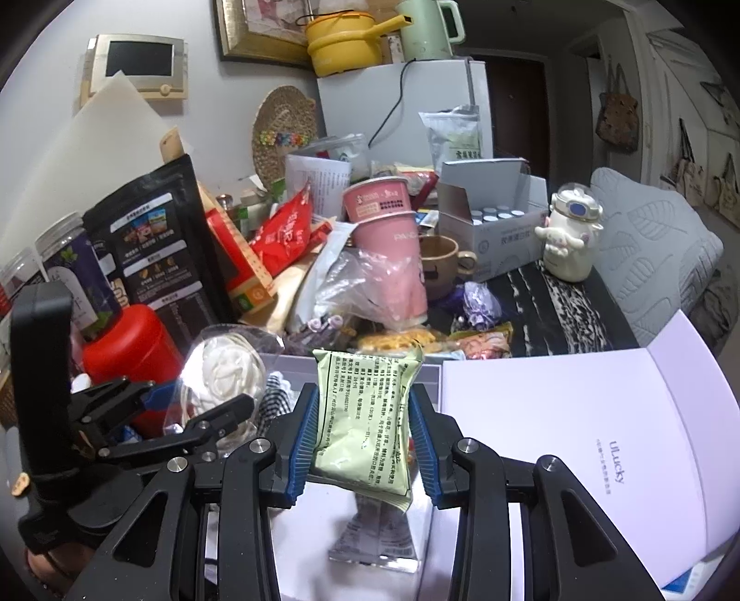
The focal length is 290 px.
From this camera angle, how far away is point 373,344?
0.940 ft

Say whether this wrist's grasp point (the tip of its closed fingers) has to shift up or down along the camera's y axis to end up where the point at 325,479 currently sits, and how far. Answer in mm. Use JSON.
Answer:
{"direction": "down", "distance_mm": 33}

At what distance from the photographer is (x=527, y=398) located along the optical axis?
0.187 meters

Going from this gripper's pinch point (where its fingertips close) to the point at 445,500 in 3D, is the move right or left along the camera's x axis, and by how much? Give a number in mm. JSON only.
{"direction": "right", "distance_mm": 21}

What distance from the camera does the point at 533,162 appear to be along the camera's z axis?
2687mm

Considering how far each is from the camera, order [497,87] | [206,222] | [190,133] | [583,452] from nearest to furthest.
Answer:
[583,452] < [206,222] < [190,133] < [497,87]

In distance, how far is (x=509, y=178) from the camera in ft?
1.435

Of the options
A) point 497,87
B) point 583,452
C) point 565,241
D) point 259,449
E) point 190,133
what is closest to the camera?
point 259,449

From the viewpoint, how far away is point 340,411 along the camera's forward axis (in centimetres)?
11.5

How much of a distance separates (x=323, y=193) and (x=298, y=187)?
0.061m

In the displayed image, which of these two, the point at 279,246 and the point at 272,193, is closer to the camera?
the point at 279,246

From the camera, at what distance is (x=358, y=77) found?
2.054 ft

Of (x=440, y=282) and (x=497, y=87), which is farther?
(x=497, y=87)

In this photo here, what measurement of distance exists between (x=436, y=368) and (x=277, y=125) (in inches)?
19.86

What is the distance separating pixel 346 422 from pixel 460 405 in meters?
0.121

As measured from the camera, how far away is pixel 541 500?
0.052 m

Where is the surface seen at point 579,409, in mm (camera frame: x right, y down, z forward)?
(163, 71, 161)

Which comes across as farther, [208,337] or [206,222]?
[206,222]

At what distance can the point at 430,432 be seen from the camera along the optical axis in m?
0.086

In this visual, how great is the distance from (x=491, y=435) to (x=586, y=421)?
0.078 m

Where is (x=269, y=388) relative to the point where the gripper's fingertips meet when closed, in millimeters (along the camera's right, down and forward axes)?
(-79, 23, 91)

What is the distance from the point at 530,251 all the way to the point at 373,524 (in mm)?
491

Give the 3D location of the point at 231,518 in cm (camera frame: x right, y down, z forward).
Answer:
(-3.0, 4.6, 4.7)

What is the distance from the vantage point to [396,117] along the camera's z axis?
68.0cm

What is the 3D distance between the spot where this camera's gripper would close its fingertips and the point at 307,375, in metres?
0.163

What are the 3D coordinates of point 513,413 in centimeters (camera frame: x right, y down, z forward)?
(11.0, 7.2, 18.0)

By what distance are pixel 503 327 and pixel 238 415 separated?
27.3 cm
